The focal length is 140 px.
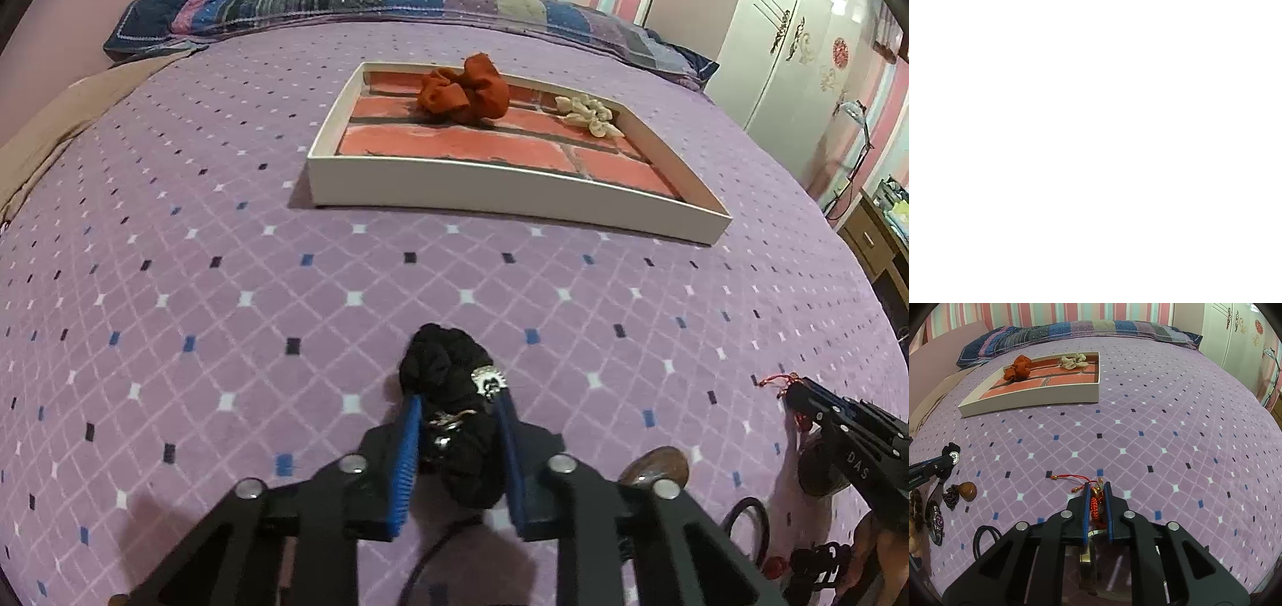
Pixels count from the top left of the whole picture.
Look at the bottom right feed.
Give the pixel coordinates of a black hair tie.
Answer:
[984,540]

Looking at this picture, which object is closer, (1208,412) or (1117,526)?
(1117,526)

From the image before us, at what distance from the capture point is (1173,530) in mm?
54

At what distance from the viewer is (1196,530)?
0.099 meters

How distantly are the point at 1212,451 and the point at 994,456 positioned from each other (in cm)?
30.7

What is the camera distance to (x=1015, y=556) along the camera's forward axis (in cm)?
4.0

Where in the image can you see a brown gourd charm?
(967,491)

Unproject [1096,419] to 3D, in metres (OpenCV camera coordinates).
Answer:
(0.001, -0.044, 0.197)

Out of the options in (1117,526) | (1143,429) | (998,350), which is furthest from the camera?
(998,350)

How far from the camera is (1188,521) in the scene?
10.7 cm

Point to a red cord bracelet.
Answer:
(1094, 504)

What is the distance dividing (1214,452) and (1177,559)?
18.9cm

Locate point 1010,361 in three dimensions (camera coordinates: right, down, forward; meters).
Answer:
(-0.414, -0.436, 0.513)

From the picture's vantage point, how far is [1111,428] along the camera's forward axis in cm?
18.5

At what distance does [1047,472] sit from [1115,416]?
12.2cm

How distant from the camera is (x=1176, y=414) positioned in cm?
20.9

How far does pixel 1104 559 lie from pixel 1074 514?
2.39 inches

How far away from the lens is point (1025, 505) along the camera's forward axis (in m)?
0.124

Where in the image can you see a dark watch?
(937,521)

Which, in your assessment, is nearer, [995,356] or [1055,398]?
[1055,398]

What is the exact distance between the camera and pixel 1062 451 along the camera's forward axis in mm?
163

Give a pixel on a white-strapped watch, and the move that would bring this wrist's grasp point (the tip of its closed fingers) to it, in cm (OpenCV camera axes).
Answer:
(1087, 554), offset (-0.5, 2.2, -6.4)
